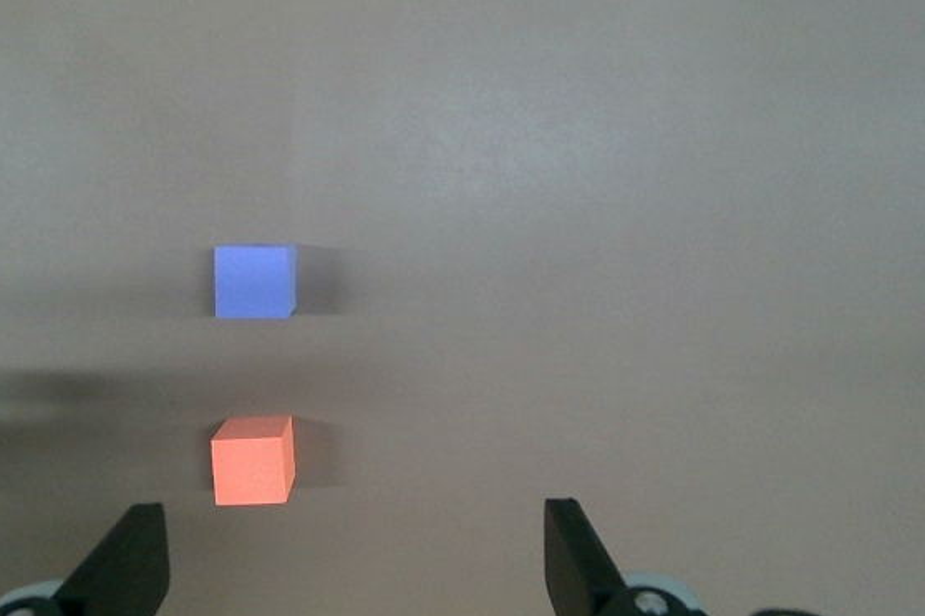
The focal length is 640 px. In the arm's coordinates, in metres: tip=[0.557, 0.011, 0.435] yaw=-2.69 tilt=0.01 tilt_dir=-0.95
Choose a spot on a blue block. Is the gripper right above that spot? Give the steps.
Blue block: at (252, 275)
Going straight down, the gripper lands at: (383, 294)
Gap right in the image ≈ -0.105 m
Gap up in the image ≈ 0.026 m
Image right, in the arm's axes = (cos(yaw), sin(yaw)) = (cos(-2.69), sin(-2.69)) = (-0.900, -0.436)
Image up, in the arm's axes = (-sin(yaw), cos(yaw)) = (0.436, -0.900)
Move = gap right × image right + gap up × image up = -0.105 × (-0.900, -0.436) + 0.026 × (0.436, -0.900) = (0.106, 0.022) m
Goal = tip + move = (0.557, 0.011) + (0.106, 0.022) = (0.663, 0.033) m
Distance to move = √(0.106² + 0.022²) = 0.108 m
Lined up (within 0.02 m)? 0.108 ≥ 0.02, so no
